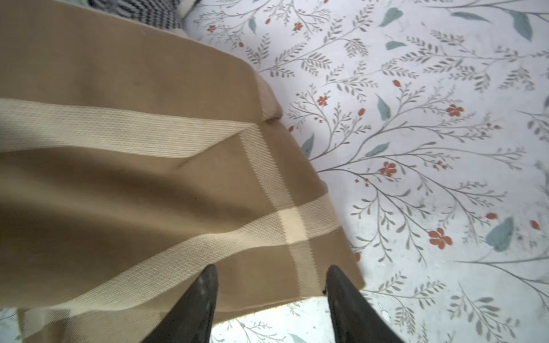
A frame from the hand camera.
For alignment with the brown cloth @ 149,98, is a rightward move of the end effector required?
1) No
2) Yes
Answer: 1)
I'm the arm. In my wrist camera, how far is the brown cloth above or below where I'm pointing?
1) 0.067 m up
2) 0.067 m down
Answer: 1)
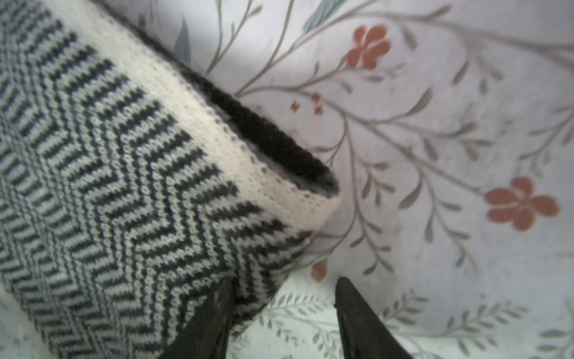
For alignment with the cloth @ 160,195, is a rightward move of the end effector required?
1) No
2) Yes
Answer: 1)
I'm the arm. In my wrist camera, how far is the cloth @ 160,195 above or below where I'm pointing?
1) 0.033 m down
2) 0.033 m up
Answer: 2)
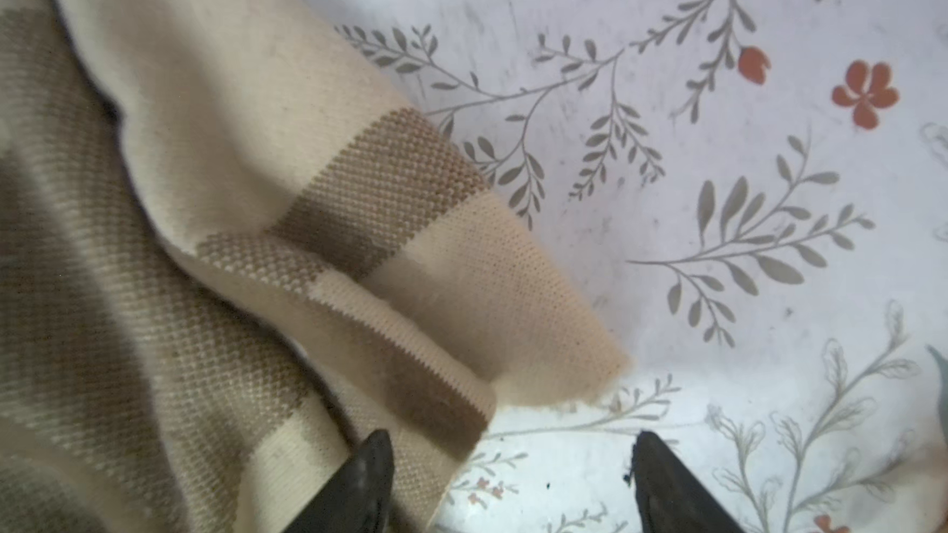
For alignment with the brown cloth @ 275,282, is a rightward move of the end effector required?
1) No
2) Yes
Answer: 1)
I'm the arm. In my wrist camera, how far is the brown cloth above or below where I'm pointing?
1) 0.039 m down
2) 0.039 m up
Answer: 2)
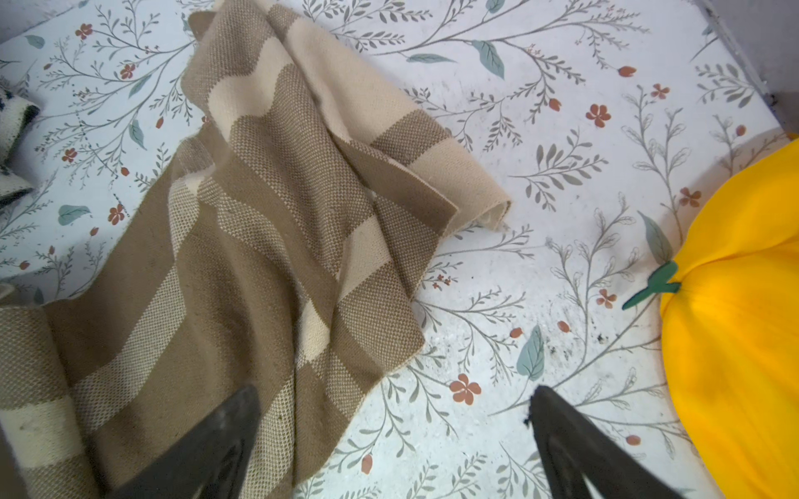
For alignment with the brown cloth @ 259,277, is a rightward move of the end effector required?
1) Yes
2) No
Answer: 2)
